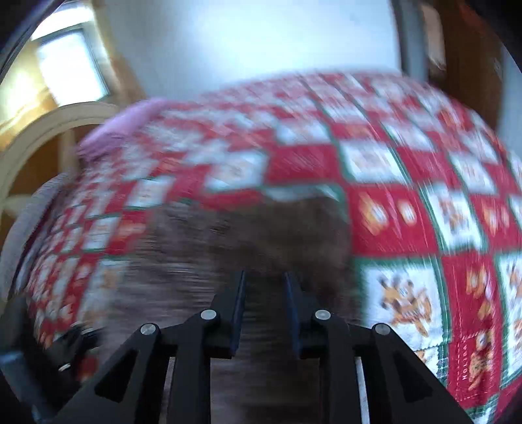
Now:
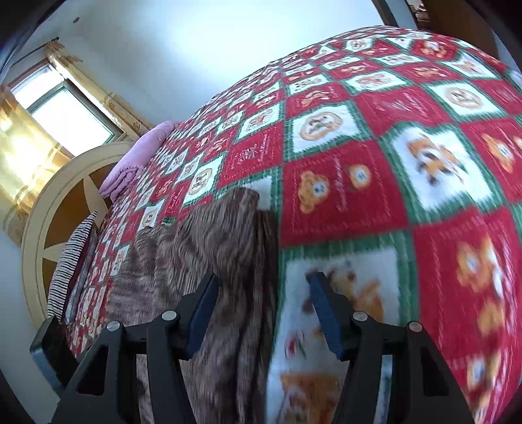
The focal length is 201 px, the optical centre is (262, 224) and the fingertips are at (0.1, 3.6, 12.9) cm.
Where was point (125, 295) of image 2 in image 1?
[156, 285]
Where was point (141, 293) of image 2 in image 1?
[180, 284]
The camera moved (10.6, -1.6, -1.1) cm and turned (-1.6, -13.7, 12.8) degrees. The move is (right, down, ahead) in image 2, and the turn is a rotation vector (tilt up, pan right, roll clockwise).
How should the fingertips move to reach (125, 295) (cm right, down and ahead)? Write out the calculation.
Same point in image 1: (156, 285)
Lens distortion: too large to triangulate
Depth by eye ≈ 17.1 cm
Right of the camera ≈ -14.9 cm
Down from the camera ≈ 7.7 cm
From the fingertips = (right, down, depth) - fingertips = (-14.9, 7.7, 17.1) - (0.1, 3.6, 12.9) = (-15.0, 4.1, 4.2) cm
Between the fingers? no
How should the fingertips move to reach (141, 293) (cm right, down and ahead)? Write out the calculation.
Same point in image 1: (180, 284)
Lens distortion: too large to triangulate
Depth by eye ≈ 16.7 cm
Right of the camera ≈ -12.2 cm
Down from the camera ≈ 6.9 cm
From the fingertips = (right, down, depth) - fingertips = (-12.2, 6.9, 16.7) - (0.1, 3.6, 12.9) = (-12.3, 3.3, 3.8) cm
Between the fingers? no
